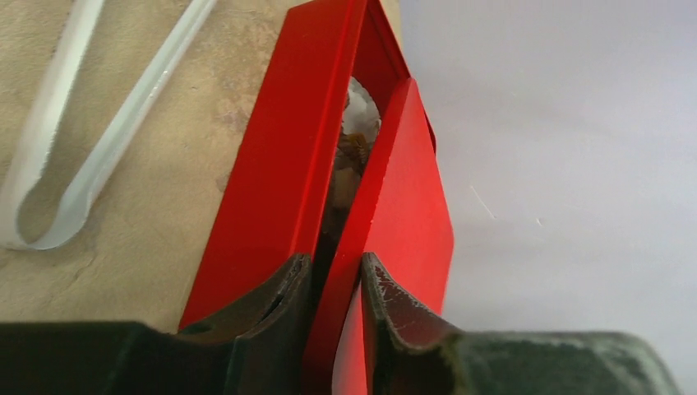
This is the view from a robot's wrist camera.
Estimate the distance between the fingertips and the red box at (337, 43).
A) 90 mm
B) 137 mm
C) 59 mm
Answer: B
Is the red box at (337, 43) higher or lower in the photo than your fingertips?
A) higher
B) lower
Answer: A
